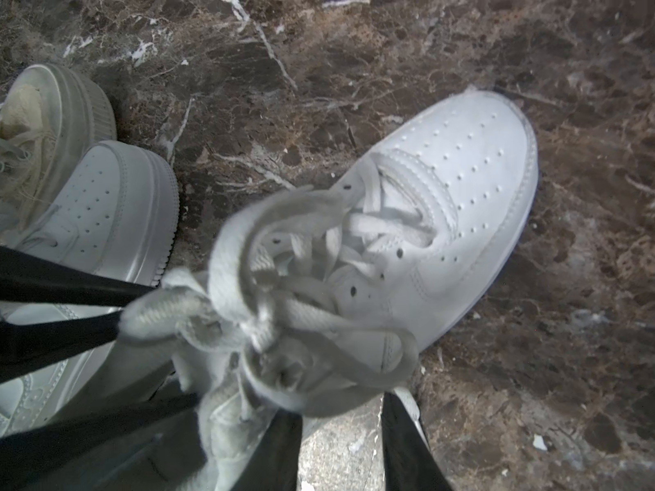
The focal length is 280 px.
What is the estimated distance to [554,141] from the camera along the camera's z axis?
0.17 meters

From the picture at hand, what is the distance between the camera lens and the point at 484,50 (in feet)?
0.63

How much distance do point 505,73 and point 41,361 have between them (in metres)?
0.29

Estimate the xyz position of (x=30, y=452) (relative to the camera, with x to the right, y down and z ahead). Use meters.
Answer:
(-0.075, 0.049, 0.071)

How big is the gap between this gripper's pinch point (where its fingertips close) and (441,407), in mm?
100

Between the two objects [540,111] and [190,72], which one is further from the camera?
[190,72]

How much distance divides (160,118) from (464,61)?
0.27m

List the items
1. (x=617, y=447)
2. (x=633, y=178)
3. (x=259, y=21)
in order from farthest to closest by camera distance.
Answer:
(x=259, y=21) > (x=633, y=178) > (x=617, y=447)

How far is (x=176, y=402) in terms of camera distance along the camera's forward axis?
0.10 meters

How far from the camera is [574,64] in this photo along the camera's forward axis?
17.5cm

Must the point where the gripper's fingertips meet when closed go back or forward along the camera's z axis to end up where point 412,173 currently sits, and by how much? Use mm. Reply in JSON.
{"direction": "forward", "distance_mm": 57}

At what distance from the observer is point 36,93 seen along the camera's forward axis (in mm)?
248

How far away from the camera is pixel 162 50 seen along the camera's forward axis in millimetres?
290

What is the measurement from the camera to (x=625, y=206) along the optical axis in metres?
0.15

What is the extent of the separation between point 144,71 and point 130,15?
7.9 centimetres

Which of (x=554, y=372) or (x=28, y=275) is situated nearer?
(x=28, y=275)

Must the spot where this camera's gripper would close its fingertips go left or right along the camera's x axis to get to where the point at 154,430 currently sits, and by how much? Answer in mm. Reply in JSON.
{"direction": "left", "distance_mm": 63}

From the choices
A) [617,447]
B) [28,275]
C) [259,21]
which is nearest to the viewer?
[28,275]

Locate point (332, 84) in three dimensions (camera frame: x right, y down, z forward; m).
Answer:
(0.004, -0.121, 0.224)

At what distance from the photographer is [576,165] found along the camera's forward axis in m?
0.16

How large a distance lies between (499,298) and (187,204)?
0.812ft

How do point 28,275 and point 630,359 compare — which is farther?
point 630,359

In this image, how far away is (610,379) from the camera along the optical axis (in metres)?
0.14

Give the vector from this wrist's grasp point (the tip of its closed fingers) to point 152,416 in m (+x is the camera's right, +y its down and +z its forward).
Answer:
(-0.062, 0.000, -0.002)

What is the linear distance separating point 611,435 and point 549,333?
0.172 feet

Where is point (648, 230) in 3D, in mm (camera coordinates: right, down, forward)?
(179, -8, 147)

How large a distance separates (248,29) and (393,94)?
0.511 ft
